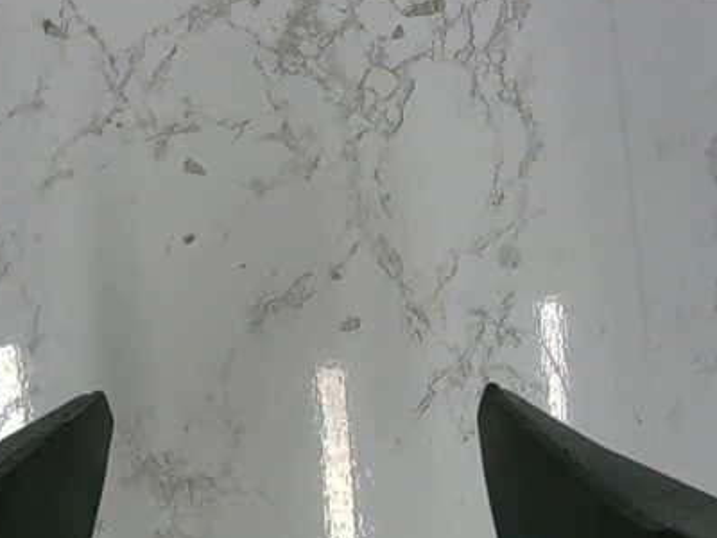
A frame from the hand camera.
Less than 20 cm from the camera: is that where the table at (307,158) is? Return a boolean.
False
Please tell me the depth of the spot at pixel (377,4) as seen from the camera.
36.4 cm
How far is the spot at pixel (15,176) from me, looking through this camera?
29.6 cm
Can you estimate how far the table at (307,158) is from the spot at pixel (377,4)?
8.9 cm
